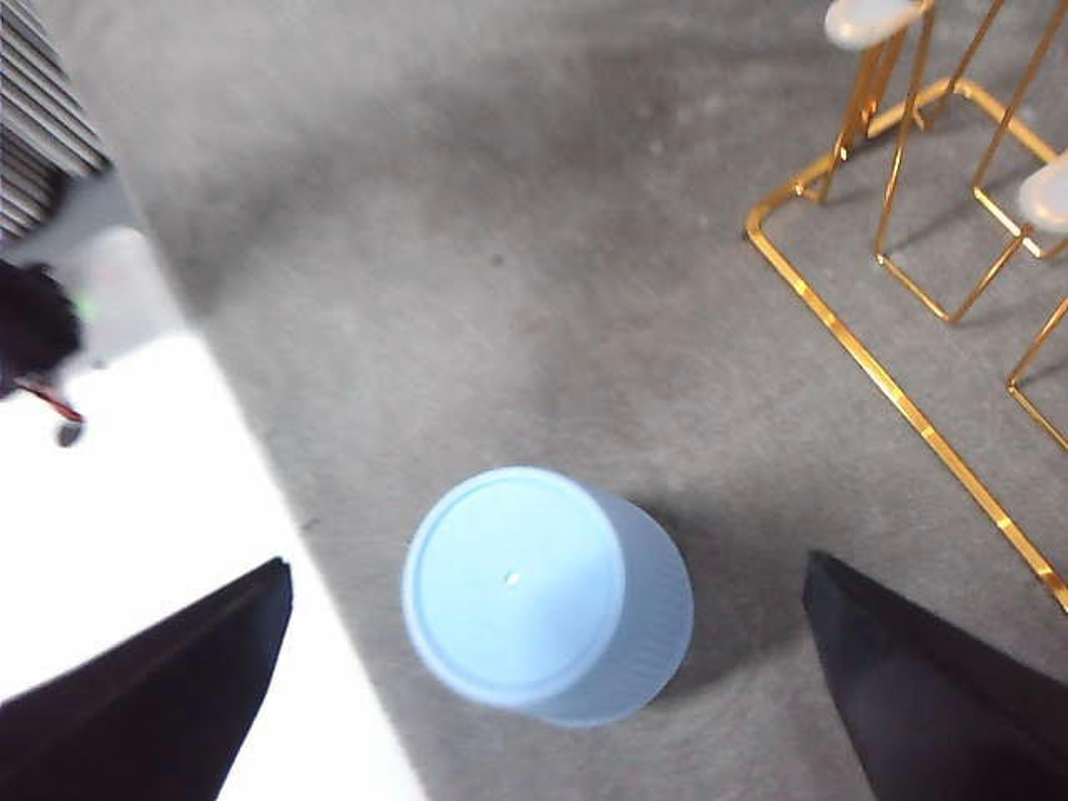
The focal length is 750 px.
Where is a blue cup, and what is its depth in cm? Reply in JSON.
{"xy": [551, 596], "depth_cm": 18.3}
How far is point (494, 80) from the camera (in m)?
0.42
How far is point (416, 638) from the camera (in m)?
0.19
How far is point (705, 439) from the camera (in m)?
0.33
